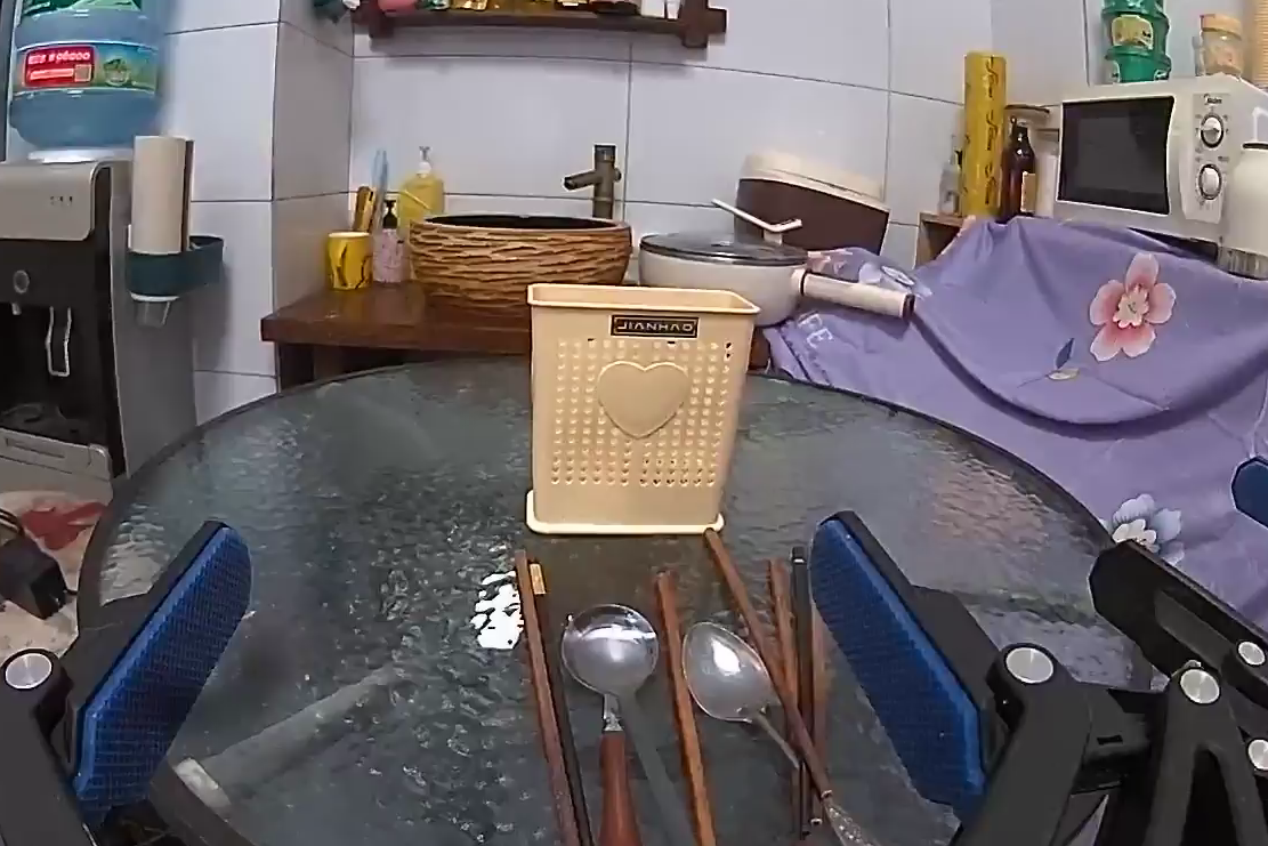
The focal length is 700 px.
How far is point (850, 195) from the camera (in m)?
1.192
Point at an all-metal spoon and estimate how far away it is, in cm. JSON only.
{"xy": [726, 678], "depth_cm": 27.8}
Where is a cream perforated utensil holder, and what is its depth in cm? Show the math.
Location: (637, 373)
Edges: (533, 408), (737, 412)
Size in pixels = √((737 - 533)² + (412 - 408)²) = 204 px
Real size ≈ 13.0 cm
Depth = focal length · real size / size in pixels = 700 · 13.0 / 204 = 44.6 cm
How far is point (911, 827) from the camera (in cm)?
19.2
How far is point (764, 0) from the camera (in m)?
1.350
